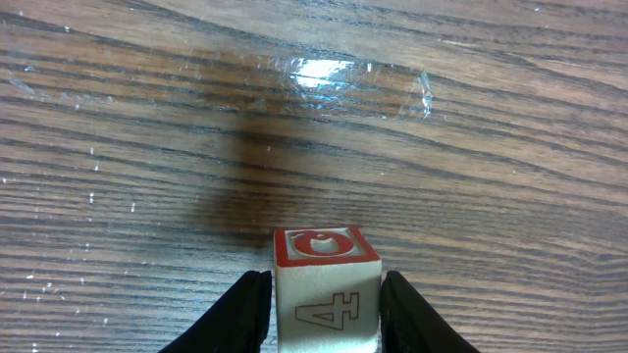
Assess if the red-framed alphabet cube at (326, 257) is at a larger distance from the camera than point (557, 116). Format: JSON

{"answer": false}

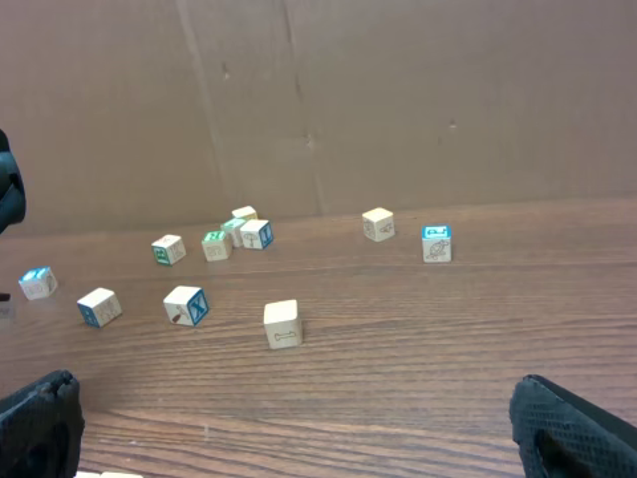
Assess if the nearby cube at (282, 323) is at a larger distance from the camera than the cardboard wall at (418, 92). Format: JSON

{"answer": false}

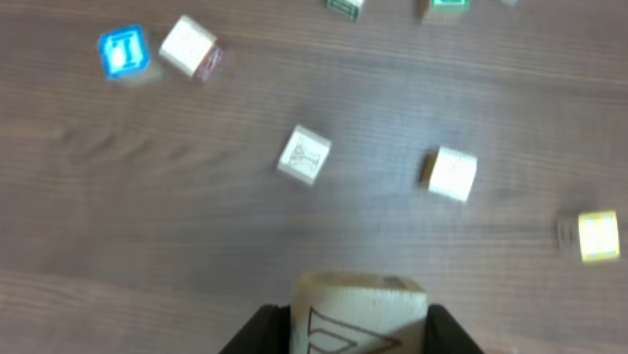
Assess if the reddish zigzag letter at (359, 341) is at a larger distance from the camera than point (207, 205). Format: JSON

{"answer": false}

